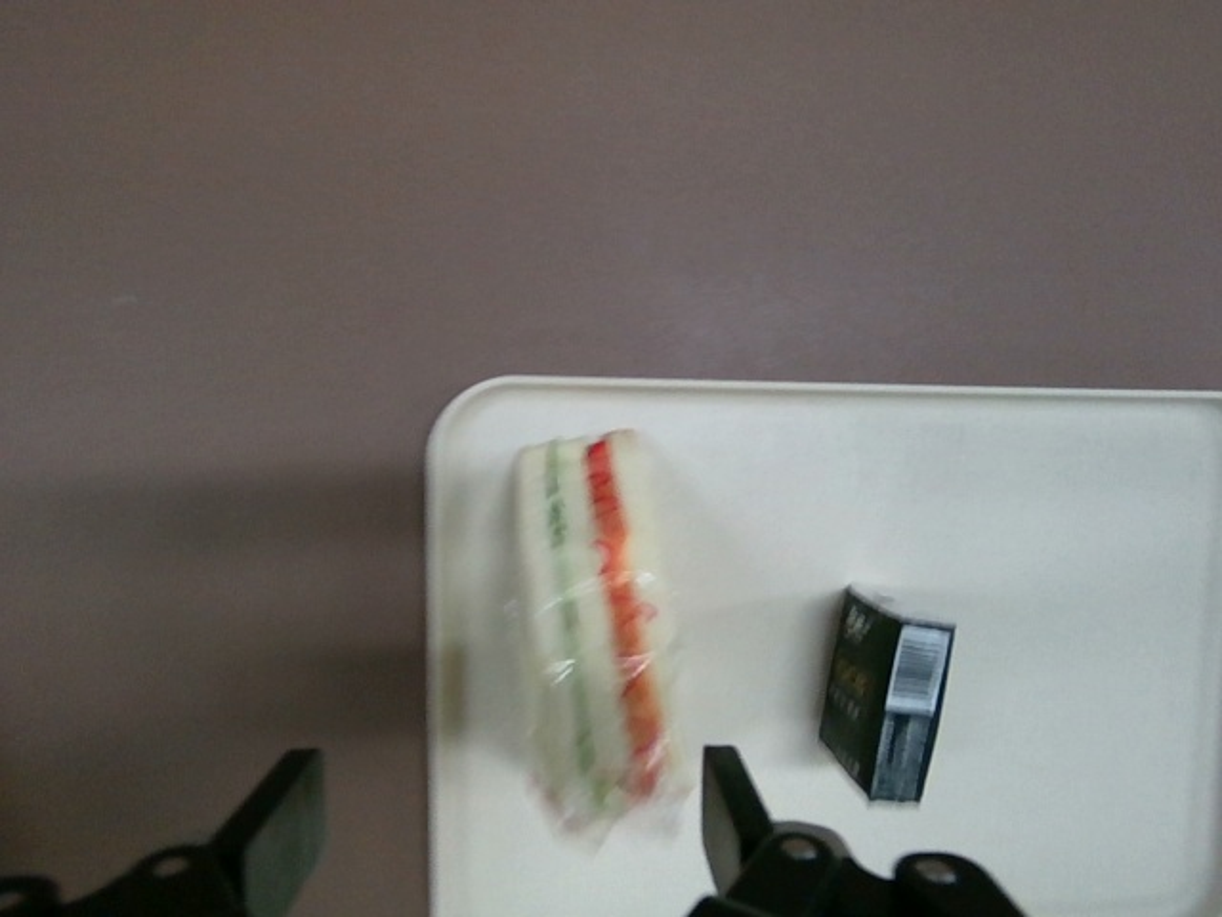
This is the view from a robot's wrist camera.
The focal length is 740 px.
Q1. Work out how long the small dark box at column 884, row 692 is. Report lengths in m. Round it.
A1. 0.07 m.

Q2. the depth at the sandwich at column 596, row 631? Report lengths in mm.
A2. 238 mm.

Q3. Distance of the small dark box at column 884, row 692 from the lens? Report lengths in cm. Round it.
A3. 29 cm.

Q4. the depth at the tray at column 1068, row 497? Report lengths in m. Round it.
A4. 0.34 m.

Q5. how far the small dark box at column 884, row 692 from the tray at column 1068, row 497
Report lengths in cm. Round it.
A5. 14 cm.

